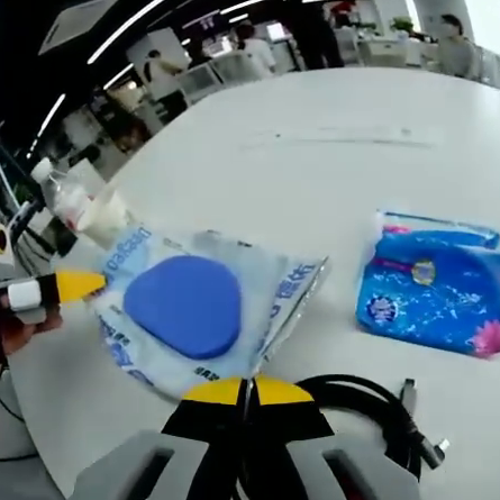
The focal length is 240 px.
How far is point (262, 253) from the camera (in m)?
0.154
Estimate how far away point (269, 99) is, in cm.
49.6
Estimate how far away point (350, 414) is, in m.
0.110
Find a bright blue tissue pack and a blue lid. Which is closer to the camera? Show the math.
Bright blue tissue pack: at (439, 279), depth ~ 12.3 cm
Blue lid: at (185, 301), depth ~ 15.6 cm
Compare the depths: 12.3 < 15.6
Closer to the camera: bright blue tissue pack
